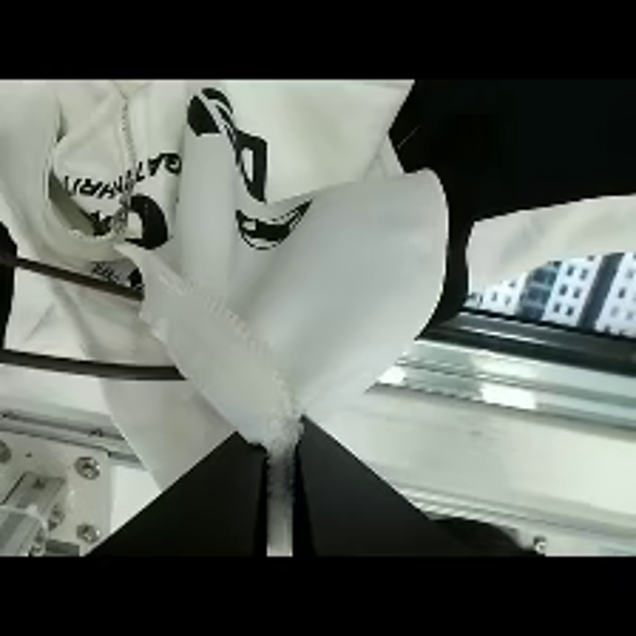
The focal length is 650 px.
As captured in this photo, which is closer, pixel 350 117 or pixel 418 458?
pixel 350 117

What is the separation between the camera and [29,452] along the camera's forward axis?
1.753 ft

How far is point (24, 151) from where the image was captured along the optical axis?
36.1 centimetres

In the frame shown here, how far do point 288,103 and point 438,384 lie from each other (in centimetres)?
22.4

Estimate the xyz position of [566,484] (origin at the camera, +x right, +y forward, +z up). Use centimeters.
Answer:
(21.5, 48.2, -9.7)

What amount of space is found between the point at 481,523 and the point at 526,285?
0.644 ft

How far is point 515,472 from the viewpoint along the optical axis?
19.08 inches

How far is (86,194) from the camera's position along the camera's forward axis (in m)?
0.361

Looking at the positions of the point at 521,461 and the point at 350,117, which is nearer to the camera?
the point at 350,117

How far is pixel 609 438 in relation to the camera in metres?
0.461

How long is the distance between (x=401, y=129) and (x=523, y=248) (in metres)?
0.106

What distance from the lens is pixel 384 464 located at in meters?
0.498

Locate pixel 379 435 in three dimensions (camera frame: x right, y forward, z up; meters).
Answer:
(0.077, 0.488, -0.062)

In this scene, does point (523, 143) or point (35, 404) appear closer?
point (523, 143)

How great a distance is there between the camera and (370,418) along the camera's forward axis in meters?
0.483

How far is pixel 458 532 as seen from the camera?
1.678 ft

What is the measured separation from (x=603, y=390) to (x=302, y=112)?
279 mm

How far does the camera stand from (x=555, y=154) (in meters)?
0.373

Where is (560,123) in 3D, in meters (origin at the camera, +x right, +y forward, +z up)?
(0.159, 0.365, 0.128)

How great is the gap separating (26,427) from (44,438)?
17mm

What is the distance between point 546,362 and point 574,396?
34mm
